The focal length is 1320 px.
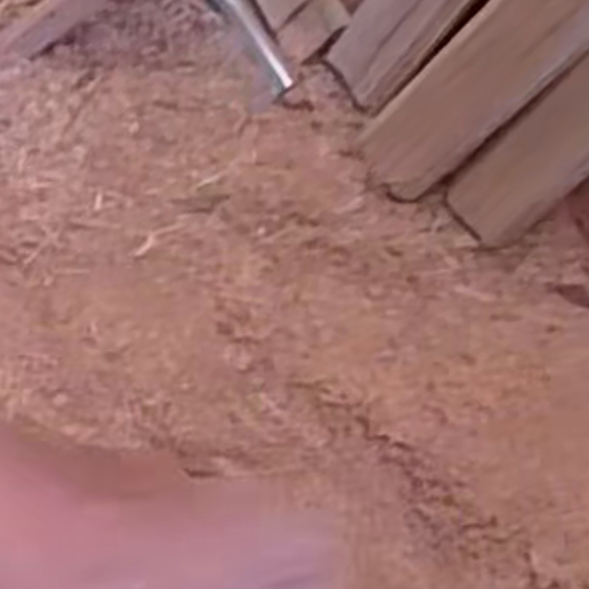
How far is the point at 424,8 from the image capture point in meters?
1.15

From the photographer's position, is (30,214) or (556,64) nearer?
(556,64)

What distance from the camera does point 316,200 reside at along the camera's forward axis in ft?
4.01

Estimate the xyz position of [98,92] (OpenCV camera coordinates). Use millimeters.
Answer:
(-188, -194, 1255)

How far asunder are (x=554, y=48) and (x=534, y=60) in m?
0.03

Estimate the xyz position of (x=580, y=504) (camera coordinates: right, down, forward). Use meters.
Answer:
(0.246, 0.180, 1.188)

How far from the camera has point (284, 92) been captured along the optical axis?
4.177 ft

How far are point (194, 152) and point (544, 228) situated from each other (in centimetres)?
32.9

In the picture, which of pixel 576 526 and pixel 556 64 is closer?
pixel 556 64

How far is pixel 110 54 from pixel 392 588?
0.56 m

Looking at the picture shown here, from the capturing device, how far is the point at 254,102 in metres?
1.29

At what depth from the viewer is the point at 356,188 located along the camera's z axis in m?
1.23

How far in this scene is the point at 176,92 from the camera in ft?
4.16

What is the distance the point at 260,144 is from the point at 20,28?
0.837 feet

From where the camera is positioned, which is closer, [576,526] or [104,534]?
[104,534]

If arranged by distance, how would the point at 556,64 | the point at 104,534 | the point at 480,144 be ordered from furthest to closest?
the point at 480,144, the point at 556,64, the point at 104,534

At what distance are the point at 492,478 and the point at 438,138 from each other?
0.964 feet

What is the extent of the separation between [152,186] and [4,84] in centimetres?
17.4

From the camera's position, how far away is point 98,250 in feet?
4.03

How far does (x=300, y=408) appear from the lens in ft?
3.98

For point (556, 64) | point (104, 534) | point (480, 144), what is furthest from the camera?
point (480, 144)

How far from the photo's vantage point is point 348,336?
47.51 inches

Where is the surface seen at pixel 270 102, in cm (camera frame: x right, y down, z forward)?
(-2.3, -18.7, 128.3)
